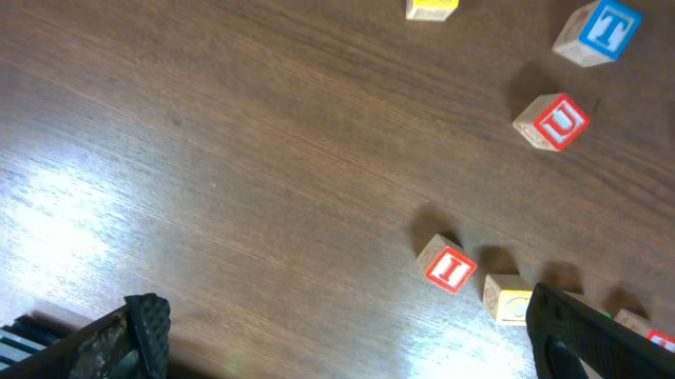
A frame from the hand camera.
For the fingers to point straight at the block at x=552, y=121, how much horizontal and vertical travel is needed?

right 0.150 m, then up 0.011 m

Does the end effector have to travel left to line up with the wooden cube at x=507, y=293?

no

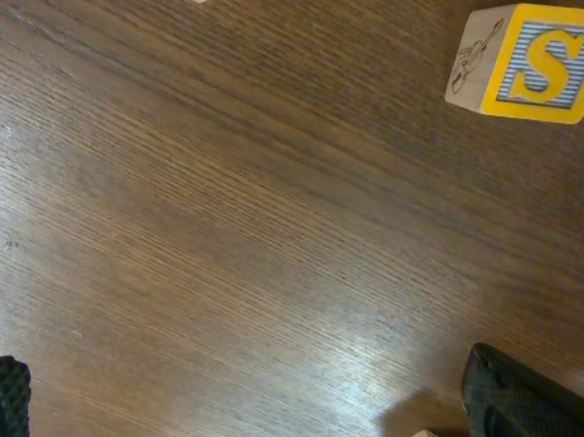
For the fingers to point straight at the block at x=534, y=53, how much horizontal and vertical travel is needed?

right 0.087 m, then up 0.066 m

